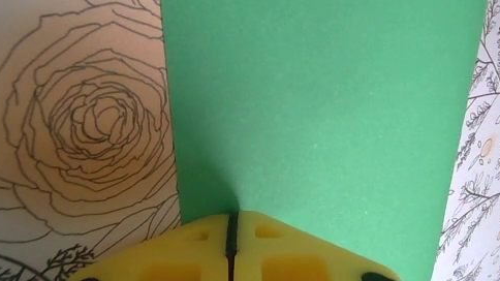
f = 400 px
Check the distance from my fingertips to the green paper sheet seen at (322, 41).

Around 1.9 inches.

